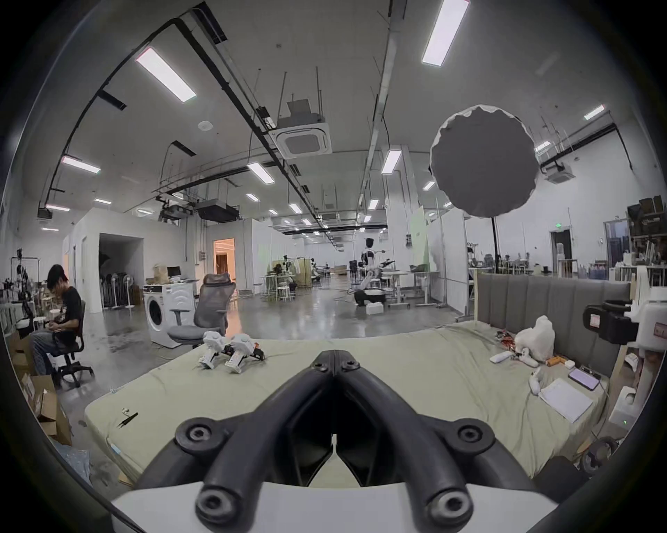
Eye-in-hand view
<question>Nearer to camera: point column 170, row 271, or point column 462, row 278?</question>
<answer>Point column 462, row 278.</answer>
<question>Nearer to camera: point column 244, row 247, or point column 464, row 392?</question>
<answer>Point column 464, row 392.</answer>
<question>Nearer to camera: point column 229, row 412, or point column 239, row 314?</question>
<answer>Point column 229, row 412.</answer>
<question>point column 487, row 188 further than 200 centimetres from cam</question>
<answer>No.</answer>
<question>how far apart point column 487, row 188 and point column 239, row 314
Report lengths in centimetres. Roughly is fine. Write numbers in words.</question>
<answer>Four hundred eighty-seven centimetres.</answer>
